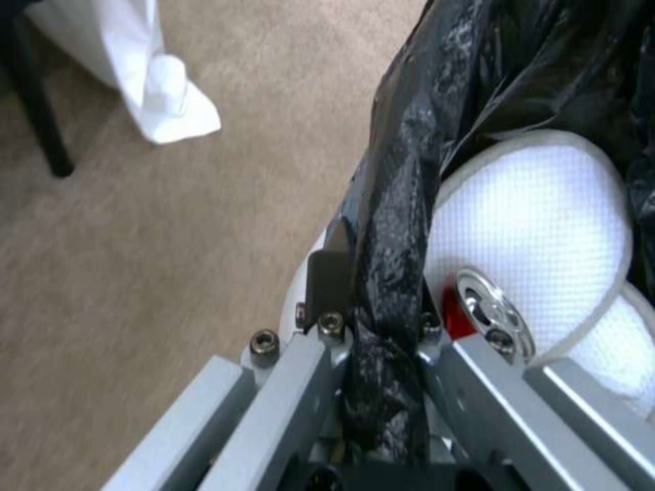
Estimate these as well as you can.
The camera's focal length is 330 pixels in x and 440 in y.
From where the picture was taken, the point at (312, 110) is about 641 millimeters away.
Measured from the camera, the point at (647, 167) is 175 millimeters away.
The distance from the camera to the point at (87, 195) is 440 millimeters.
The distance from the camera to the point at (76, 162) comes out to 452 millimeters.
When the point at (229, 286) and the point at (226, 156) are compared by camera distance, the farther is the point at (226, 156).
The actual distance between the point at (229, 286) and the point at (312, 110) is close to 314 millimeters.
The point at (68, 316) has a depth from the camera of 383 millimeters.
